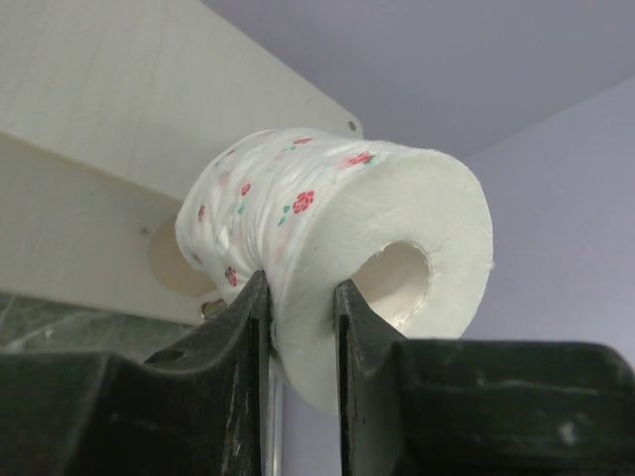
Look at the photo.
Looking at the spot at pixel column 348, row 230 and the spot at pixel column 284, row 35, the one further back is the spot at pixel column 284, row 35.
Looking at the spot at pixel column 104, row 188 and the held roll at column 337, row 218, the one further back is the spot at pixel column 104, row 188.
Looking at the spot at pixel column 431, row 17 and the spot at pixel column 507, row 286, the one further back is the spot at pixel column 507, row 286.
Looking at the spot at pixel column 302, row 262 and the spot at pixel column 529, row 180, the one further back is the spot at pixel column 529, row 180.
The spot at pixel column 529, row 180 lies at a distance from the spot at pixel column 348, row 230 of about forty-eight centimetres.
